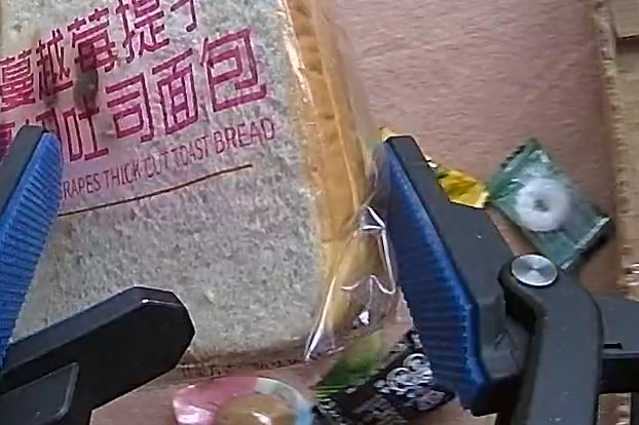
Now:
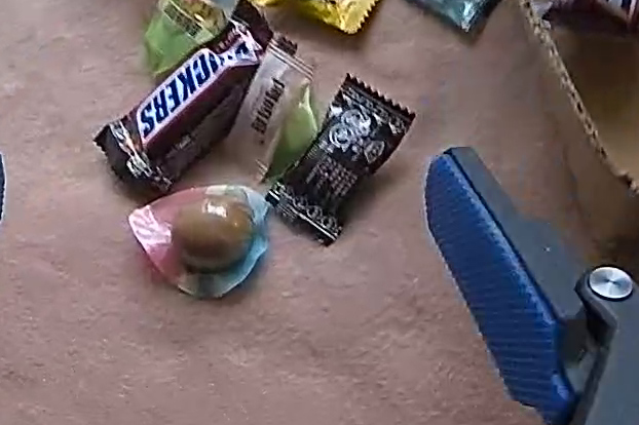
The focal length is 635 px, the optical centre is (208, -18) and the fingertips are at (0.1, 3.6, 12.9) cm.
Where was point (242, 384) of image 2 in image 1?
out of view
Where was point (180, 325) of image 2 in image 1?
out of view
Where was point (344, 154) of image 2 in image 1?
[399, 398]
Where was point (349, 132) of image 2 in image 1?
[409, 378]
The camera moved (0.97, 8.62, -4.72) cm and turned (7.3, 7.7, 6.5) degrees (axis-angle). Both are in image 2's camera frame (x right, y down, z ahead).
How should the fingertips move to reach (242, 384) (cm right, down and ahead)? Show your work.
Same point in image 1: out of view, so can't triangulate
Depth by eye ≈ 17.2 cm
Right of the camera ≈ 1.1 cm
Down from the camera ≈ 12.8 cm
Offset = (right, down, depth) − fingertips = (1.1, 12.8, 17.2) − (0.1, 3.6, 12.9) = (1.0, 9.2, 4.3) cm
Between the fingers? no
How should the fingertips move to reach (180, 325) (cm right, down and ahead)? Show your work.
Same point in image 1: out of view, so can't triangulate
Depth by eye ≈ 19.1 cm
Right of the camera ≈ -0.9 cm
Down from the camera ≈ 11.6 cm
Offset = (right, down, depth) − fingertips = (-0.9, 11.6, 19.1) − (0.1, 3.6, 12.9) = (-1.0, 8.0, 6.2) cm
Between the fingers? no
